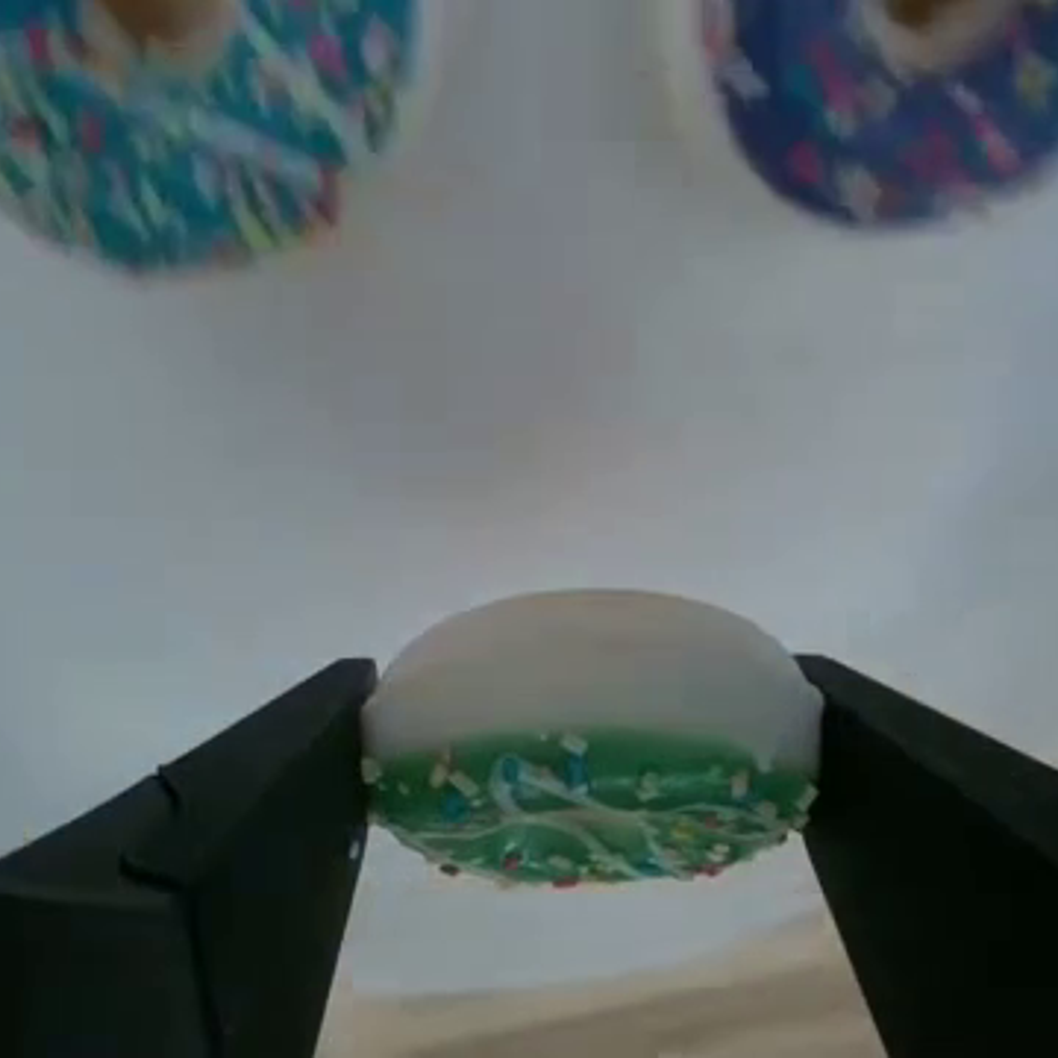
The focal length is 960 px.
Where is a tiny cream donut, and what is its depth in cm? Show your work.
Position in the image: (595, 718)
Edge pixels: (367, 748), (819, 727)
Span in the image = sqrt((819 - 367)^2 + (748 - 727)^2) = 452 px
Physical span: about 4.2 cm
Depth = focal length * physical span / span in the image = 960 * 4.2 / 452 = 8.9 cm
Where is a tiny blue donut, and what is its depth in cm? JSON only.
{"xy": [163, 127], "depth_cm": 8.3}
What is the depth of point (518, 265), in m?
0.095
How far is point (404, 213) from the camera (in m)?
0.089
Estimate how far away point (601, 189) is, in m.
0.091
